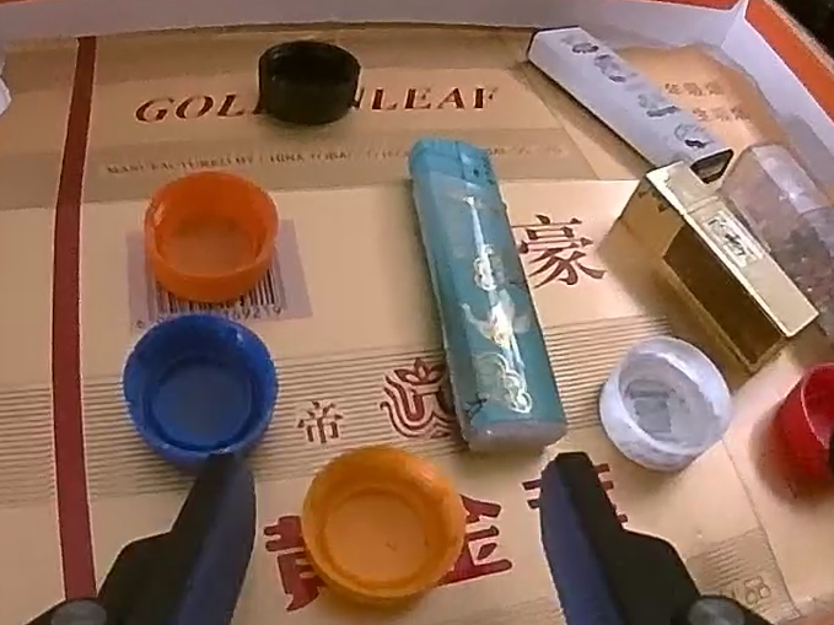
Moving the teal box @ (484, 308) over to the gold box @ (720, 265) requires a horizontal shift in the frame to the right.
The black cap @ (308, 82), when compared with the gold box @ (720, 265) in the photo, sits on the left.
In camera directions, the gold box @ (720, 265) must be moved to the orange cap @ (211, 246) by 12.7 cm left, 0.4 cm up and 1.5 cm back.
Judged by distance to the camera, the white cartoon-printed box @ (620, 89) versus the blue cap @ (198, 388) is farther.
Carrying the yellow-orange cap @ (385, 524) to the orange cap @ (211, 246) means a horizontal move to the left in the frame.
